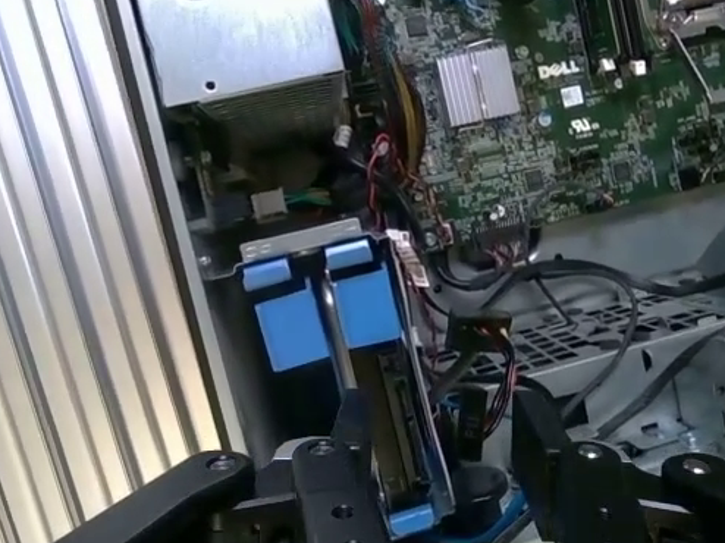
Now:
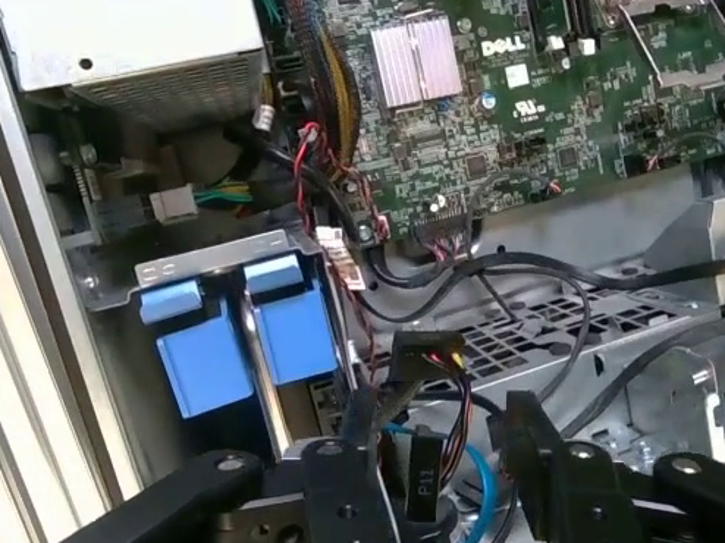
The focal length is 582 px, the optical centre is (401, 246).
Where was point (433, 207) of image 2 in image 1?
[493, 216]
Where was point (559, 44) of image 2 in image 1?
[611, 66]
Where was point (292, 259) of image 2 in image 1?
[364, 242]
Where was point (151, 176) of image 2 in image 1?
[251, 183]
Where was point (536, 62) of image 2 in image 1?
[590, 83]
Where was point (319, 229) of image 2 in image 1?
[389, 231]
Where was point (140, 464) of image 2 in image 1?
[237, 408]
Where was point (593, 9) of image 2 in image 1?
[645, 33]
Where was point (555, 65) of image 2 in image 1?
[608, 85]
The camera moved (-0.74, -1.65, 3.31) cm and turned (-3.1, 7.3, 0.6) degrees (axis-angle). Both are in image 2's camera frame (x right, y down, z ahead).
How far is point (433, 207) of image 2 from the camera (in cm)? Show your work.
In image 1: (493, 216)
Lens distortion: small
Without the rotation = (493, 216) rotated by (3.1, -7.3, -0.6) degrees = (418, 184)
Shift in y = 184 - 207 = -23 px
Pixels from centre = 184 - 246 = -62 px
Depth = (focal length · move down - pixels from centre · move ahead) / shift = (582 · (-1.65) - (-62) · 3.31) / (-23) = (-960.3 - (-205.22)) / (-23) = -755.08 / (-23) = 32.8 cm
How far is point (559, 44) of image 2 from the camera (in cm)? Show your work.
In image 1: (611, 66)
Lens distortion: small
Without the rotation = (611, 66) rotated by (3.1, -7.3, -0.6) degrees = (531, 36)
Shift in x = 531 - 559 = -28 px
Pixels from centre = 531 - 401 = 130 px
Depth = (focal length · move right - pixels from centre · move ahead) / shift = (582 · (-0.74) - 130 · 3.31) / (-28) = (-430.68 - 430.3) / (-28) = -860.98 / (-28) = 30.7 cm
